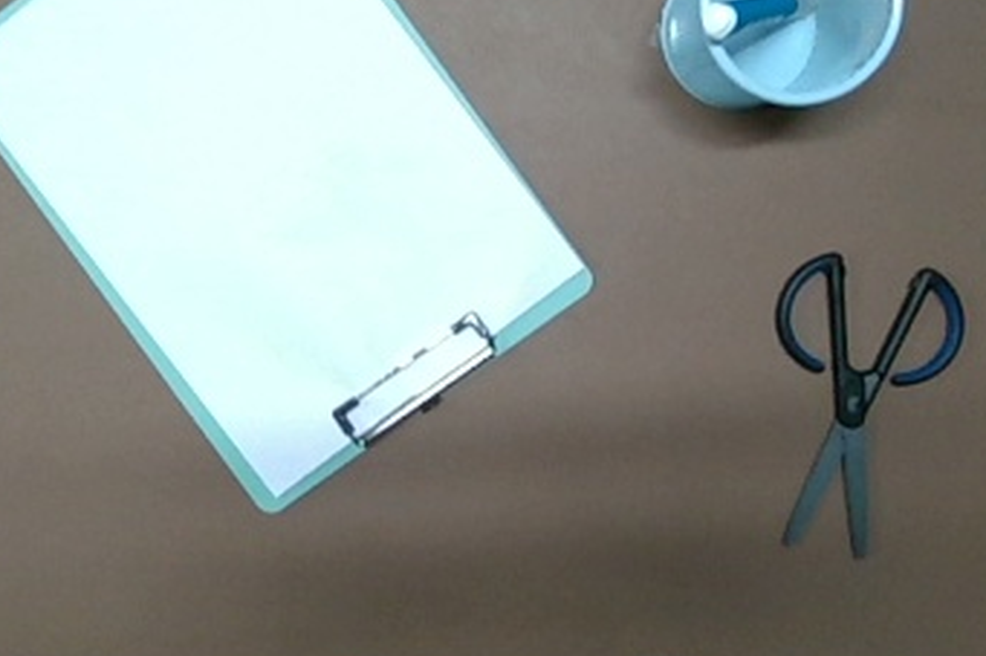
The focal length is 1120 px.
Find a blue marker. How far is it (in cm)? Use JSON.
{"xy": [756, 15], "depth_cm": 51.4}
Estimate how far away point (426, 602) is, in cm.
61.6
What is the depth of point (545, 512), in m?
0.61
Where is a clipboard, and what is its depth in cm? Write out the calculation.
Location: (267, 160)
Endpoints: (99, 291), (428, 51)
Size in pixels = √((428 − 99)² + (291 − 51)²) = 407 px
Physical size ≈ 22.1 cm
Depth = focal length × physical size ÷ size in pixels = 1120 × 22.1 ÷ 407 = 60.8 cm
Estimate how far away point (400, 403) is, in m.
0.60
